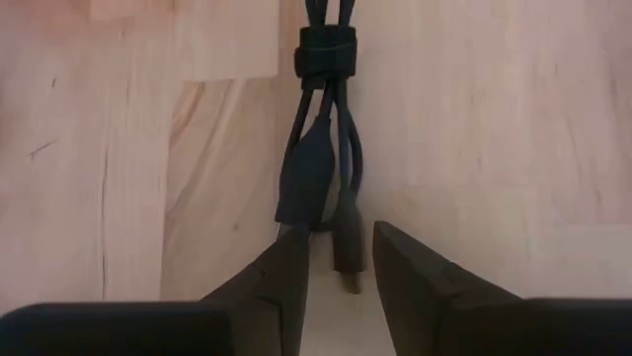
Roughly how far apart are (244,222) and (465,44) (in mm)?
108

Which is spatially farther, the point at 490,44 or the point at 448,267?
the point at 490,44

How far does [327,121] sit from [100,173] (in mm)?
102

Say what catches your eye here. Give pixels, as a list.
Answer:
- black cable (318,148)

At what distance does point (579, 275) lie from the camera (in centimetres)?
10.4

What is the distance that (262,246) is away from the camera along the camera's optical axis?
0.400 feet

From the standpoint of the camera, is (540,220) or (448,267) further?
(540,220)

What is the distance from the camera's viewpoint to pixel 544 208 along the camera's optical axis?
4.26 inches

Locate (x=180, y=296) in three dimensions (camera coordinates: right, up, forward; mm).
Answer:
(-52, -45, 125)

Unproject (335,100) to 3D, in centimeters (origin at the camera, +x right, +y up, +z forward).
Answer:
(0.8, 2.9, 11.5)

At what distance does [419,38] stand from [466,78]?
0.079ft

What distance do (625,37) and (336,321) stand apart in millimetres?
142

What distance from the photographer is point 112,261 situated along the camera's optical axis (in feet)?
0.430

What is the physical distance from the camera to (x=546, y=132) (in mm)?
111

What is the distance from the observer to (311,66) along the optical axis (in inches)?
4.28

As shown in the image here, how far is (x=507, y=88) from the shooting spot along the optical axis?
115 millimetres

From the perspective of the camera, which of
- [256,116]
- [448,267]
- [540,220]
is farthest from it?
[256,116]

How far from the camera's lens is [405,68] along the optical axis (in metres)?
0.122
